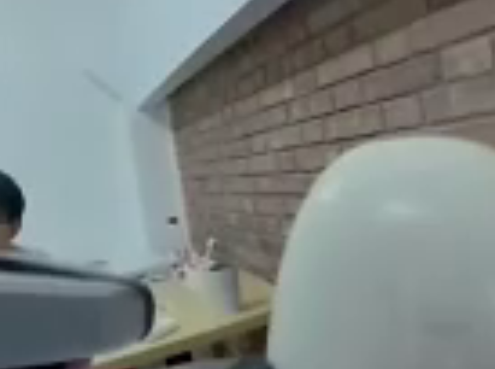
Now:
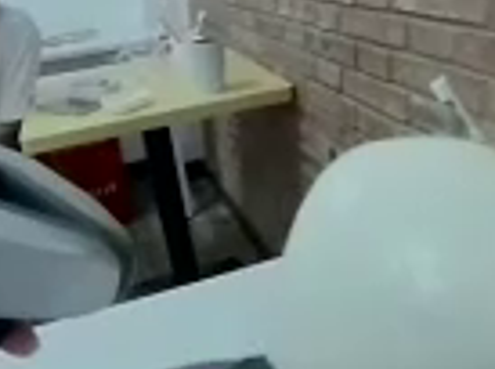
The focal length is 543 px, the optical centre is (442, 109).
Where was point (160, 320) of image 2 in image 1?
out of view
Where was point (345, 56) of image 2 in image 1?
hidden
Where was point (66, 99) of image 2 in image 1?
hidden
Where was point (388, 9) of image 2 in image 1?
hidden
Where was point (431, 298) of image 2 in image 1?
moved
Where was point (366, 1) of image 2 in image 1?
hidden
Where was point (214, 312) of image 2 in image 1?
out of view
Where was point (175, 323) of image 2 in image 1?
out of view
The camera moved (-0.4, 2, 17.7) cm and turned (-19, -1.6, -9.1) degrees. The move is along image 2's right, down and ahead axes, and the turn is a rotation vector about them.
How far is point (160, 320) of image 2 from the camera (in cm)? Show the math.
Same point in image 1: out of view, so can't triangulate
Depth by eye ≈ 41.5 cm
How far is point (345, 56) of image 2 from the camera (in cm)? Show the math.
Same point in image 1: hidden, so can't triangulate
Depth by eye ≈ 100.6 cm
